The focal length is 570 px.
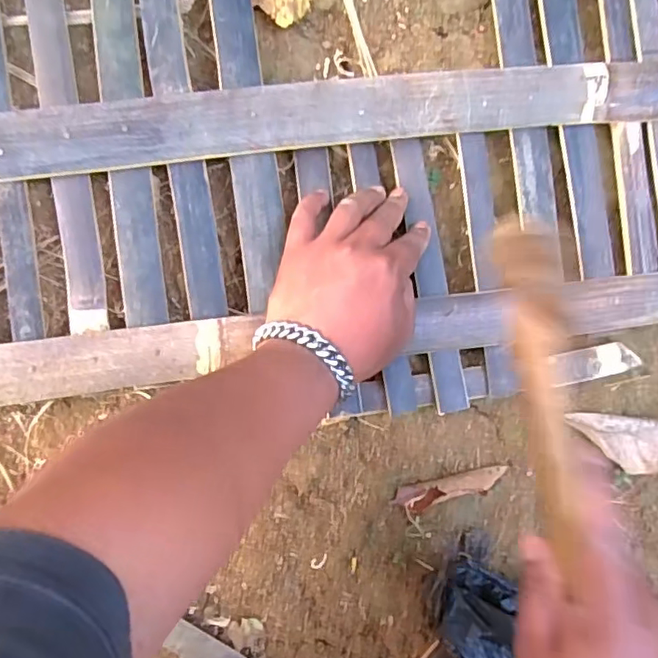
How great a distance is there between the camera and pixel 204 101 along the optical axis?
39.5 centimetres

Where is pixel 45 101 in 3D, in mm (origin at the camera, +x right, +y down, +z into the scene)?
(-200, -160, 390)

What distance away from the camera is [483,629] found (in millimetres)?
398

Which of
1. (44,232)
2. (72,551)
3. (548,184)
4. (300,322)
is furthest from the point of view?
(548,184)

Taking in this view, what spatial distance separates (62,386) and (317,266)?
0.192 meters

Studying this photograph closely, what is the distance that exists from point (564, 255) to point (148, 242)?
32.1 centimetres

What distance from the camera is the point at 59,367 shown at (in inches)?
14.99

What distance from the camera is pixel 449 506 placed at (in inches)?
18.26

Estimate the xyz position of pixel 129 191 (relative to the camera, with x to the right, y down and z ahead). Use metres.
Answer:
(-0.143, -0.098, 0.399)

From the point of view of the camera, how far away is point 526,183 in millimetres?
447

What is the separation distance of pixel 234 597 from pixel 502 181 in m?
0.387

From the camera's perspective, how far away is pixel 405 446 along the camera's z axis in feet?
1.487

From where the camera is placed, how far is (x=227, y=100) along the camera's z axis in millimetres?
399

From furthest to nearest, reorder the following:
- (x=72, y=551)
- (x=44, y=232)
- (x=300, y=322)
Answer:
(x=44, y=232), (x=300, y=322), (x=72, y=551)

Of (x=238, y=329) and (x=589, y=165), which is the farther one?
(x=589, y=165)

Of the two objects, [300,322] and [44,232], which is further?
[44,232]

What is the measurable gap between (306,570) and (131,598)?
28.2 centimetres

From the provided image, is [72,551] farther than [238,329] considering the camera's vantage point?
No

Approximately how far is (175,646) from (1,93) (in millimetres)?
415

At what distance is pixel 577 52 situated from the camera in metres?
0.455

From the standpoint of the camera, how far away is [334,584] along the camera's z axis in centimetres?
44.4

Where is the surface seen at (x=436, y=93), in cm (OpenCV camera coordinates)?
(7.9, -17.4, 42.1)

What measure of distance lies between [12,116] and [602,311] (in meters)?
0.452
